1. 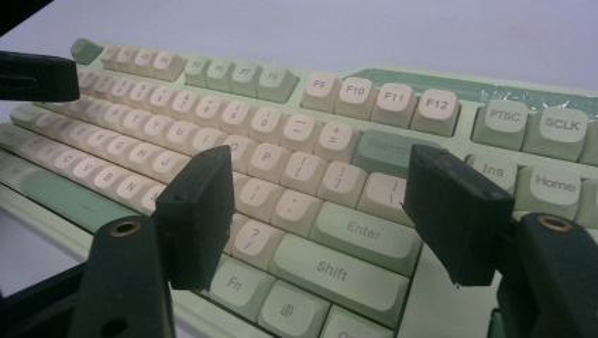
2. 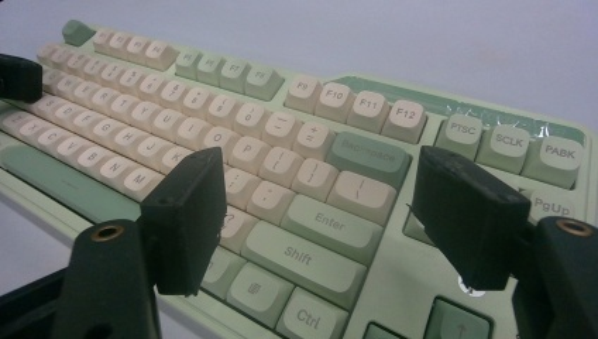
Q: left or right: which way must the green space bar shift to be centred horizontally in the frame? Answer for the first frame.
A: right
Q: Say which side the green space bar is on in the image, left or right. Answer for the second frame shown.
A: left
